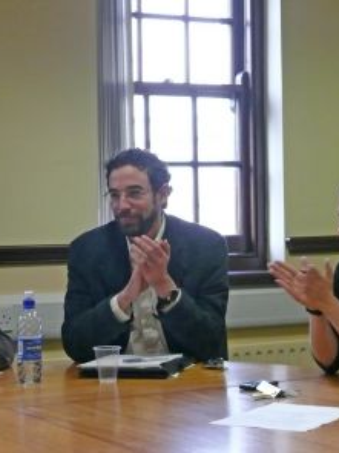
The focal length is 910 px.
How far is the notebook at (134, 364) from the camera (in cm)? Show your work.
Edge pixels: (76, 367), (190, 364)
True size ≈ 31.6 cm
Apparent size = √((190 − 76)² + (367 − 364)²) = 114 px
Distance from the camera = focal length × true size ÷ apparent size = 910 × 31.6 ÷ 114 = 252.2 cm
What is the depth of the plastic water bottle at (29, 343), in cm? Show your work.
Edge pixels: (31, 290), (28, 384)
True size ≈ 25.2 cm
Apparent size = √((31 − 28)² + (384 − 290)²) = 94 px
Distance from the camera = focal length × true size ÷ apparent size = 910 × 25.2 ÷ 94 = 244.0 cm
